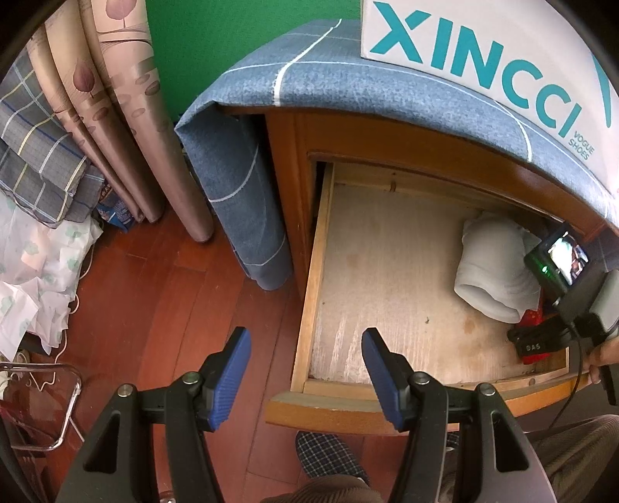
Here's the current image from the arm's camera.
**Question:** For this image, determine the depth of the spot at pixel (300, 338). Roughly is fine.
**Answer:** ~19 cm

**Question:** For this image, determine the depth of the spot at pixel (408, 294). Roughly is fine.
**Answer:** ~26 cm

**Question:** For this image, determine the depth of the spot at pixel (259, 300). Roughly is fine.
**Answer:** ~54 cm

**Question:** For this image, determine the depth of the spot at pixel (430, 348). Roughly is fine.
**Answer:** ~23 cm

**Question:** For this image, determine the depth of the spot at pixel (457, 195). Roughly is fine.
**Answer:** ~31 cm

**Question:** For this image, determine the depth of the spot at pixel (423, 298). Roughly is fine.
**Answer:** ~26 cm

